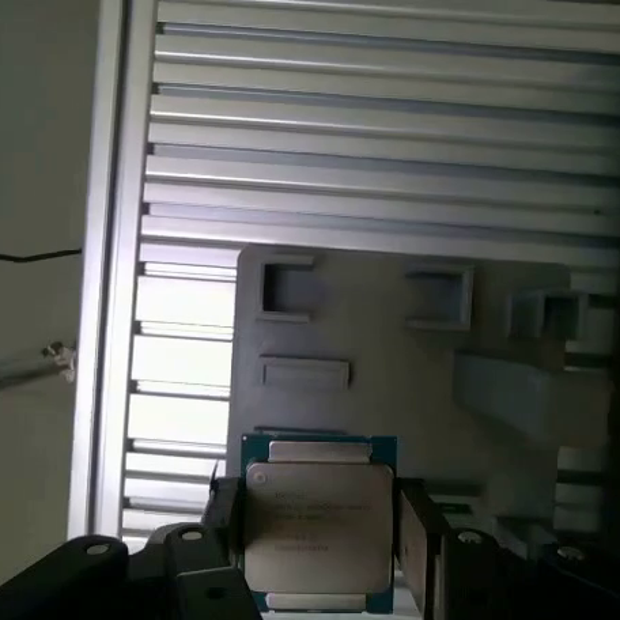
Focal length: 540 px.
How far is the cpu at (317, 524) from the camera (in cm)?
15.5
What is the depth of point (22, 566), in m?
1.21
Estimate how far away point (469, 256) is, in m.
0.35
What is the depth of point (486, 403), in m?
0.29
